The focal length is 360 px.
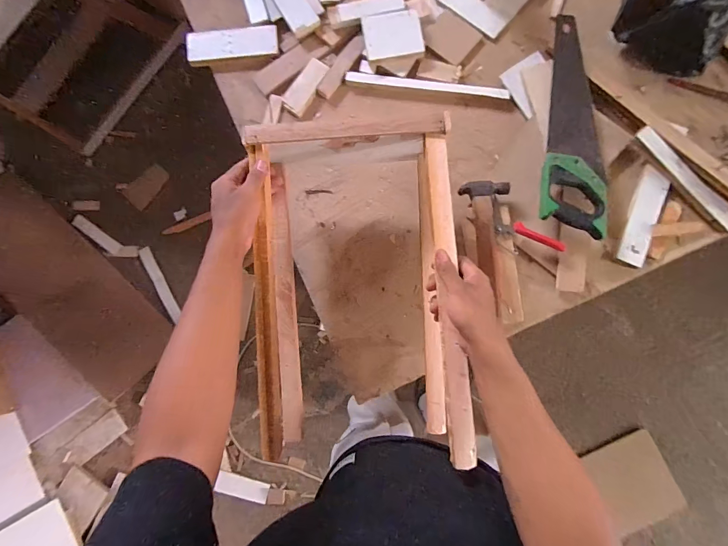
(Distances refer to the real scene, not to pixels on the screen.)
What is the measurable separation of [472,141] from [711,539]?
1689mm

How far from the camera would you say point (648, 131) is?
0.671 metres

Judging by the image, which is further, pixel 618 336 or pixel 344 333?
pixel 618 336

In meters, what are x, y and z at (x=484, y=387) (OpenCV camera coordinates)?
(0.144, 0.136, 0.427)

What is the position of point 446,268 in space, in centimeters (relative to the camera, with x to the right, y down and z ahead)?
(11.1, -0.6, 48.2)

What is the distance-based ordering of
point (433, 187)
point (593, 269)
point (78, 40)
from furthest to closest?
point (78, 40) > point (593, 269) > point (433, 187)

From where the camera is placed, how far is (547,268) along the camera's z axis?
677 millimetres

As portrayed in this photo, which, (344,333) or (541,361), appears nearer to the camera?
(344,333)

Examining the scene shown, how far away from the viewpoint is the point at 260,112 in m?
0.758

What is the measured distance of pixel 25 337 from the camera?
4.156 feet

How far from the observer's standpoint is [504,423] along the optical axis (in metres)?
0.409

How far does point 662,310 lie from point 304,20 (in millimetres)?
1539

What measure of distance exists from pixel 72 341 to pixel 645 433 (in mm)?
2176

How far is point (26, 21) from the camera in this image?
108.8 centimetres

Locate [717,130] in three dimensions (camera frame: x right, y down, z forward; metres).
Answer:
(0.688, -0.278, 0.699)

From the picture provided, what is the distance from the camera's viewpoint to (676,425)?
4.331 ft

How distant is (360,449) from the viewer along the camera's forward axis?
0.583m

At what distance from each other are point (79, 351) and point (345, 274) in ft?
4.130

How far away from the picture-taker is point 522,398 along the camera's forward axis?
406 millimetres

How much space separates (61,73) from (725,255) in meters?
2.612

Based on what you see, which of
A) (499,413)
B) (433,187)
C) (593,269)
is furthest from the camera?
(593,269)

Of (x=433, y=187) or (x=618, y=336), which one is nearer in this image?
(x=433, y=187)

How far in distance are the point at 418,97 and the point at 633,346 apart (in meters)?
1.316
